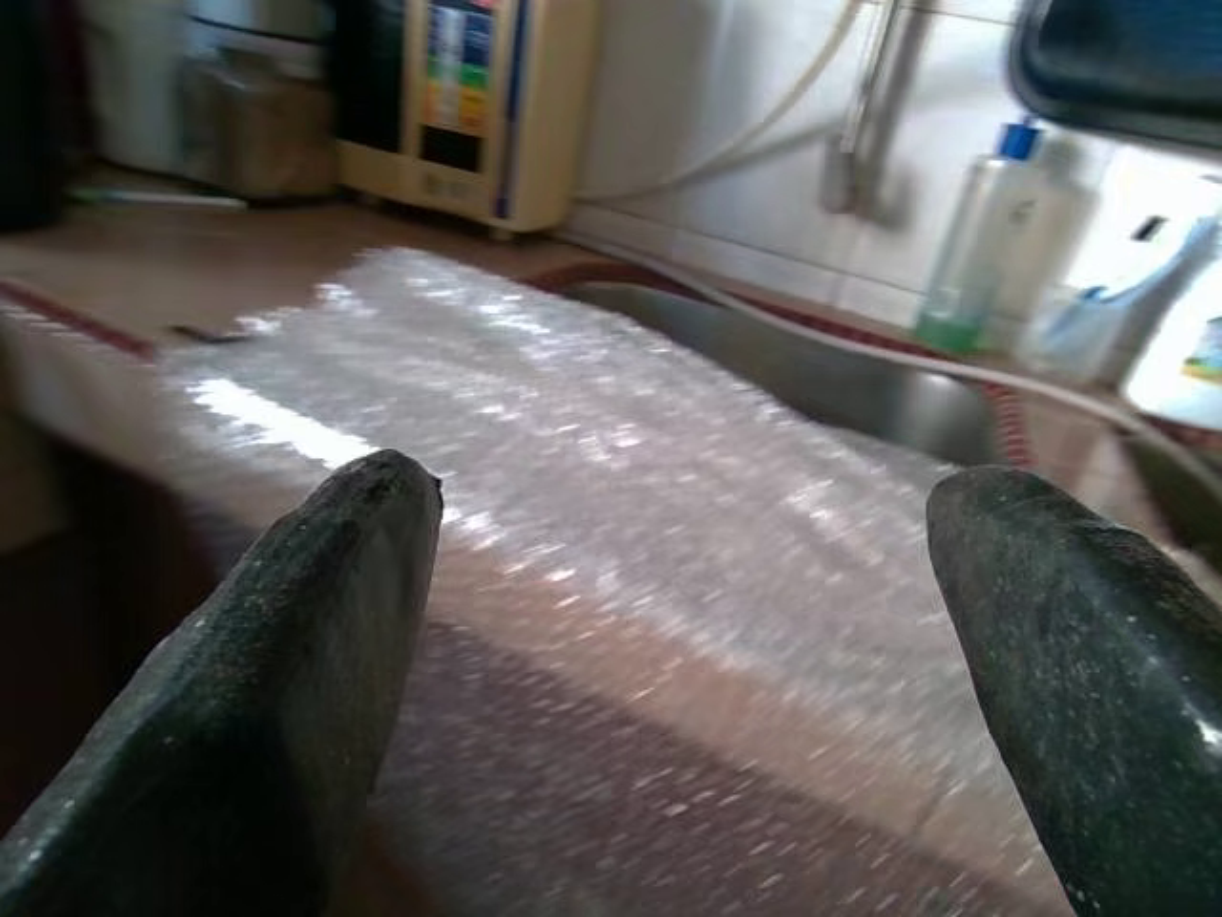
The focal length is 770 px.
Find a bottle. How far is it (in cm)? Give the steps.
Position in the image: (999, 199)
Edges: (953, 222), (1020, 247)
Size in pixels = √((1020 − 953)² + (247 − 222)²) = 72 px
Real size ≈ 6.2 cm
Depth = focal length × real size ÷ size in pixels = 770 × 6.2 ÷ 72 = 66.3 cm
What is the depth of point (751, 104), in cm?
76.1
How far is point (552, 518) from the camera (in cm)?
31.4
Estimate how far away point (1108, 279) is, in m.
0.639
